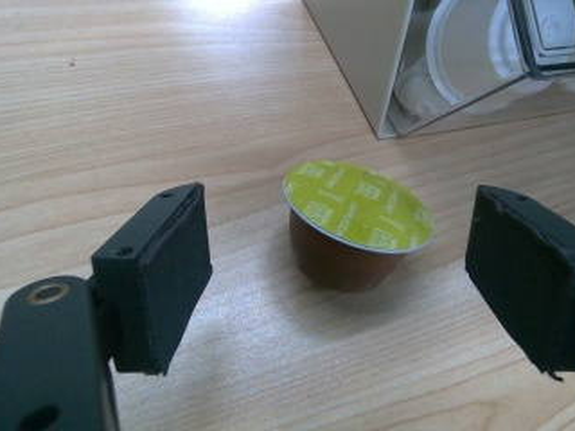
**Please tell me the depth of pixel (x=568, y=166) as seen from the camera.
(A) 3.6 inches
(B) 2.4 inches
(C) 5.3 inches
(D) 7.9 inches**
(D)

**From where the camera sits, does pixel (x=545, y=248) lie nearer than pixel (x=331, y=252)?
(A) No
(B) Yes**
(B)

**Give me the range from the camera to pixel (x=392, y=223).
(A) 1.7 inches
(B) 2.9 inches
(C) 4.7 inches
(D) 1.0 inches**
(C)

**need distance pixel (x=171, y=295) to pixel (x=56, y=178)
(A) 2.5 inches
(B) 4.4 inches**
(B)

